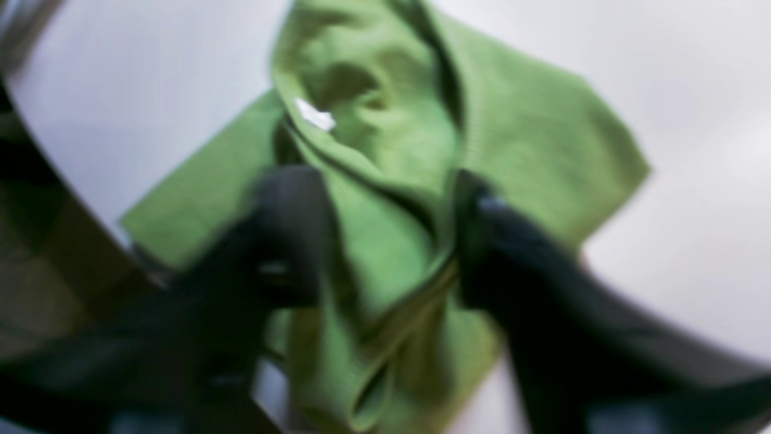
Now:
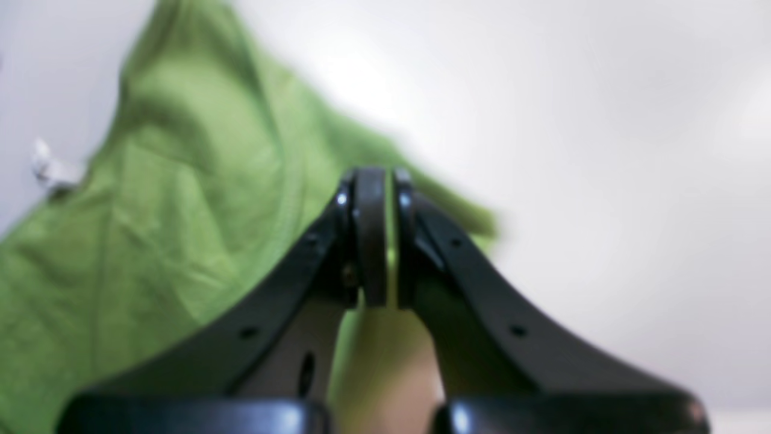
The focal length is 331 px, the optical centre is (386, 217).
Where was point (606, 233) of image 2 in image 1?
[696, 228]
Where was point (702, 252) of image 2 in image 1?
[762, 259]
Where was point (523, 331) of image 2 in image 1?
on the gripper
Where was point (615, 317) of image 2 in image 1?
[685, 297]
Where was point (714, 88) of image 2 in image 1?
out of view
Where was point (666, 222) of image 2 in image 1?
[743, 229]
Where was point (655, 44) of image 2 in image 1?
out of view
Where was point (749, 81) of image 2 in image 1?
out of view
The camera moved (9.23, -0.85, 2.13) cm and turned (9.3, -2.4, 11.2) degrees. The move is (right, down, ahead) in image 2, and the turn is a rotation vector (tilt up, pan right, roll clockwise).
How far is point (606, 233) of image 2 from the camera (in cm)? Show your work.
Match in image 1: (696, 228)
Lens distortion: small
Without the rotation = (696, 228) rotated by (-9.3, 2.4, -11.2) degrees = (726, 219)
Disparity in x = 726 − 606 = 120 px
Pixels from centre = 726 − 386 = 340 px
Depth = (focal length × move right − pixels from centre × move ahead) ÷ disparity = (331 × 9.23 − 340 × 2.13) ÷ 120 = (3055.13 − 724.2) ÷ 120 = 2330.93 ÷ 120 = 19.4 cm
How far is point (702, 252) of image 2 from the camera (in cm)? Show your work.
Match in image 1: (762, 259)
Lens distortion: too large to triangulate
Depth by eye ≈ 18.9 cm
